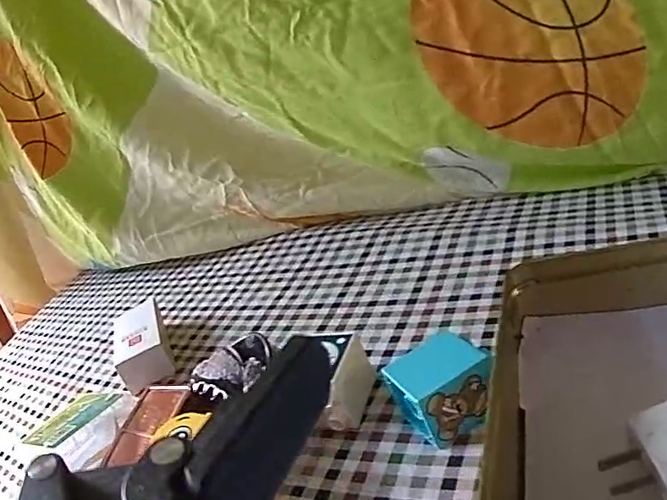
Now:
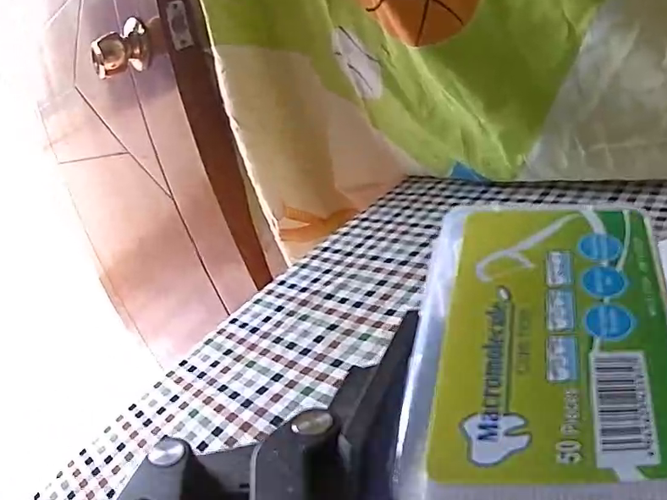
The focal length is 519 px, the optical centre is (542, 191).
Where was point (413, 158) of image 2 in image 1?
[72, 257]
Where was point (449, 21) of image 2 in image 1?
[58, 157]
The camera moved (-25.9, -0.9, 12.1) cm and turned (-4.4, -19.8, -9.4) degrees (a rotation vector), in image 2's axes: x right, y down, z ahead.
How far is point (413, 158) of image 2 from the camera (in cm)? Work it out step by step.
Same point in image 1: (72, 257)
Lens distortion: too large to triangulate
Estimated depth ≈ 44.4 cm
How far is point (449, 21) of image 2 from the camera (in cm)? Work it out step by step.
Same point in image 1: (58, 157)
Lens distortion: too large to triangulate
Estimated depth ≈ 36.2 cm
